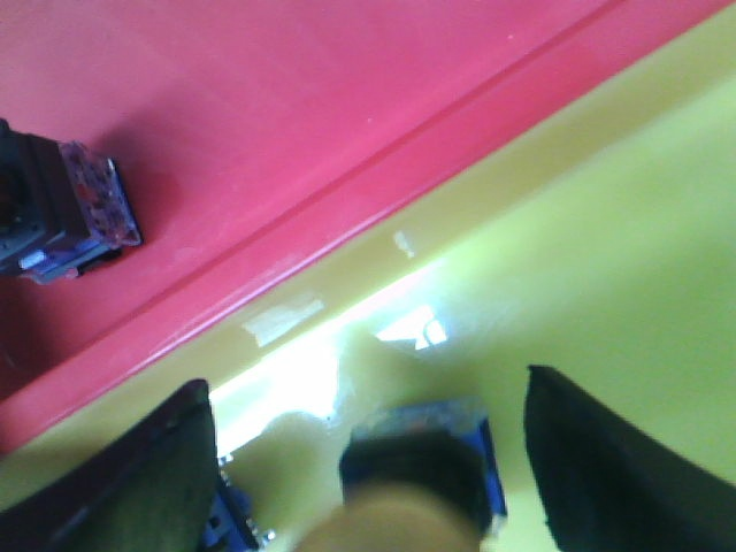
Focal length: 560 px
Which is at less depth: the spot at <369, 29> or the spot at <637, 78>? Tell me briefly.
the spot at <637, 78>
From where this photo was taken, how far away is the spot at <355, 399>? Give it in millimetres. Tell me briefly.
173 mm from the camera.
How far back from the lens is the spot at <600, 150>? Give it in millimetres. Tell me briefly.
158 mm, roughly.
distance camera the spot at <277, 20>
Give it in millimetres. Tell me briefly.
Somewhere near 184 mm.
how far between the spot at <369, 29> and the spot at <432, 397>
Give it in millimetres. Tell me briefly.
They're about 114 mm apart.
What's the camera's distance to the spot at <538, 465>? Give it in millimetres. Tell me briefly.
111 mm or so.
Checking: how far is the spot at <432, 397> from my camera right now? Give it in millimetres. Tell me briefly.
Looks like 168 mm.
